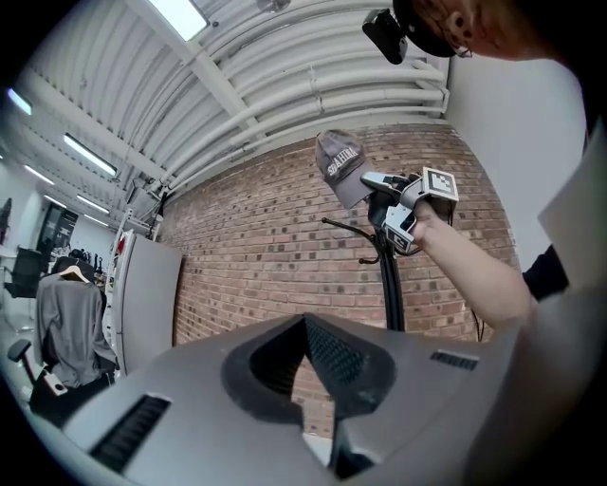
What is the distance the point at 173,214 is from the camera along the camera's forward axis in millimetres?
1805

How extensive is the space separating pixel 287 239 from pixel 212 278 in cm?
73.1

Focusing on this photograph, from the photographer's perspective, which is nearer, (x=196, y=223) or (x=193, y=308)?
(x=193, y=308)

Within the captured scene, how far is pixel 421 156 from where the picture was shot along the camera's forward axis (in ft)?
2.516

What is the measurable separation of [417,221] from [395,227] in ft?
0.162

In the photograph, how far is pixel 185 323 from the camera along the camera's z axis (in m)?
1.011

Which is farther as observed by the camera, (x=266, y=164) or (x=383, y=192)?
(x=266, y=164)

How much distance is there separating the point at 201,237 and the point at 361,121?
6.204 ft

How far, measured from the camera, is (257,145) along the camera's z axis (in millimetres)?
1242

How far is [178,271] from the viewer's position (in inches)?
45.35

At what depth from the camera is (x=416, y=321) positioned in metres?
0.526

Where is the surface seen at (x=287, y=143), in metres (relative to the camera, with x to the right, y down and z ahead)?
(-0.169, -0.996, 1.274)

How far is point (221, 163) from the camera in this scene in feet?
4.852

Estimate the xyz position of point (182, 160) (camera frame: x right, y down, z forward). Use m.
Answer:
(-1.453, -0.972, 1.260)

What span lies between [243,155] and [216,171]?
19.03 inches

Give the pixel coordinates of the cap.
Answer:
[343,170]

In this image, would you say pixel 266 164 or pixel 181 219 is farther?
pixel 181 219

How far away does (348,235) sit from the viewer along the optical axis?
0.776 metres
